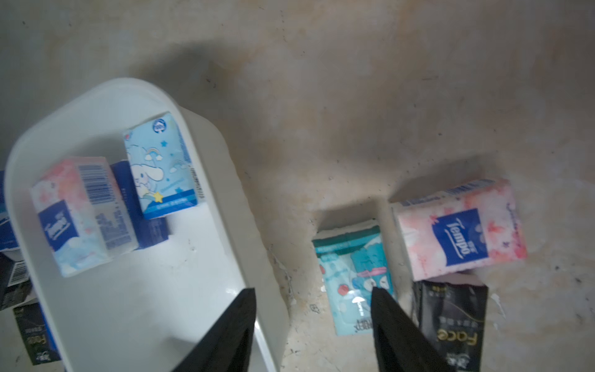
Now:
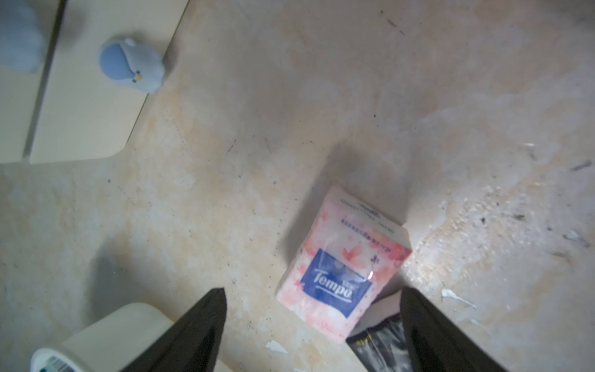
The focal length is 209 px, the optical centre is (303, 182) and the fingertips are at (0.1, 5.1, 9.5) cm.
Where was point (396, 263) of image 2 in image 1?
[513, 257]
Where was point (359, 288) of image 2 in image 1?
[476, 253]
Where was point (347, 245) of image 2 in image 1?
[497, 221]
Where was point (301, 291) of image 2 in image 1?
[430, 225]
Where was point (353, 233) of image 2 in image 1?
[508, 217]
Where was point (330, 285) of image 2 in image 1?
[457, 237]
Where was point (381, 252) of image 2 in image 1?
[513, 243]
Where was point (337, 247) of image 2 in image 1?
[489, 217]
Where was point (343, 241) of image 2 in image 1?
[497, 216]
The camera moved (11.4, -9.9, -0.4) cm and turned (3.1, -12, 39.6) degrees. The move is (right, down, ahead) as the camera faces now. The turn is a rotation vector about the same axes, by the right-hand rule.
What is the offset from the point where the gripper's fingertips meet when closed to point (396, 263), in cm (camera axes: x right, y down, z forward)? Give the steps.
Same point in image 1: (513, 257)
Lens distortion: small
With the camera's turn undone = (513, 257) rotated by (-3.1, 12, -39.6) degrees = (630, 76)
Parallax in x = 630 - 396 = 234 px
Pixels from centre = 630 - 303 = 327 px
Depth = (focal length · move right - pixels from centre · move ahead) / parallax = (209 · 11.4 - 327 · (-0.4)) / 234 = (2382.6 - (-130.8)) / 234 = 2513.4 / 234 = 10.7 cm
Right of the camera ≈ 4.7 cm
Down from the camera ≈ 3.9 cm
Offset = (right, down, depth) - fingertips = (4.7, 3.9, 10.7) - (0.1, 5.1, 9.5) = (4.6, -1.2, 1.2) cm
Between the fingers? no
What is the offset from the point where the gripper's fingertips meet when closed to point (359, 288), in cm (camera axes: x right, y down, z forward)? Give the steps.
Same point in image 1: (476, 253)
Lens distortion: small
With the camera's turn undone = (476, 253) rotated by (-3.1, 12, -39.6) degrees = (578, 107)
Parallax in x = 578 - 359 = 219 px
Pixels from centre = 578 - 303 = 275 px
Depth = (focal length · move right - pixels from centre · move ahead) / parallax = (209 · 11.4 - 275 · (-0.4)) / 219 = (2382.6 - (-110)) / 219 = 2492.6 / 219 = 11.4 cm
Right of the camera ≈ 3.0 cm
Down from the camera ≈ 5.4 cm
Offset = (right, down, depth) - fingertips = (3.0, 5.4, 11.4) - (0.1, 5.1, 9.5) = (2.9, 0.3, 1.9) cm
Between the fingers? no
